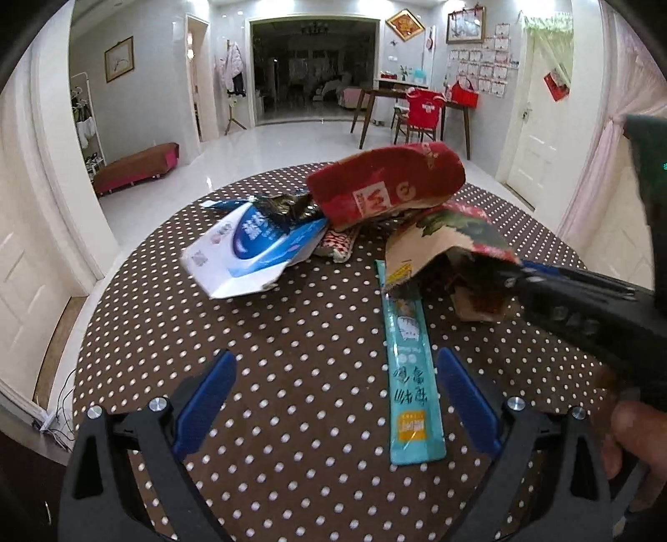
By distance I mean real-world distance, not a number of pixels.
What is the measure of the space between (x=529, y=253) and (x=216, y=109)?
166.87 inches

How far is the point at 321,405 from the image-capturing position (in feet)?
0.42

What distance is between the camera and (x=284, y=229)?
220 millimetres

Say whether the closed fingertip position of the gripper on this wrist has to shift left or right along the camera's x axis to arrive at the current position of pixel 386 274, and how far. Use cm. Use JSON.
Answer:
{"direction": "right", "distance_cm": 3.5}

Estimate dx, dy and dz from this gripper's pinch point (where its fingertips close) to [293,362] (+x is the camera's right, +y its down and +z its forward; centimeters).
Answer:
(-2.5, 1.5, 1.5)

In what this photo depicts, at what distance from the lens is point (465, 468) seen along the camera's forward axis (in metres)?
0.09

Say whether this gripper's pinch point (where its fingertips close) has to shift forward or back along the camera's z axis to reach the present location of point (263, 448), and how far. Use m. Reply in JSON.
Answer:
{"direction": "back", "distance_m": 0.023}

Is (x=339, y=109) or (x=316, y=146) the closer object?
(x=316, y=146)

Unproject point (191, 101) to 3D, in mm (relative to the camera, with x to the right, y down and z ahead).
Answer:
(-1772, -2169, 2208)

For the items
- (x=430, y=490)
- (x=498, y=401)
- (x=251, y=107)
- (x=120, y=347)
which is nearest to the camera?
(x=498, y=401)

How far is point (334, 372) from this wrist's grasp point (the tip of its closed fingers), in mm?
22

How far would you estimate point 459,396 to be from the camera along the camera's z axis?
0.08 meters

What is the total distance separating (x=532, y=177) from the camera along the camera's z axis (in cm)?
182.3

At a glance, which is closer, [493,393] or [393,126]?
[493,393]

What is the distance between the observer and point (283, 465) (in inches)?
4.01

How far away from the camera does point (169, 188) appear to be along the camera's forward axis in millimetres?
2013

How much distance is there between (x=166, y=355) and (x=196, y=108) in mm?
4190

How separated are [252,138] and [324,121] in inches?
54.37

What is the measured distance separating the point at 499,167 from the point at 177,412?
305.2cm

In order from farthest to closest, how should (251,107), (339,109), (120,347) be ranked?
(339,109), (251,107), (120,347)

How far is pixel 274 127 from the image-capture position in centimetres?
352.5

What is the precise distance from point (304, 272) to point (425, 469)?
160 millimetres

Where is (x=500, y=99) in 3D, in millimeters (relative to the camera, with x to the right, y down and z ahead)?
(1747, -1923, 1823)

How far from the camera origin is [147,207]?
176.7 cm

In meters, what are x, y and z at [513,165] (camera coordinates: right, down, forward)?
(1.879, -1.211, 2.065)

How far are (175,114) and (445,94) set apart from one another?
335.9 cm

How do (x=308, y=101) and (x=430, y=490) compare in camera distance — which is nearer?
(x=430, y=490)
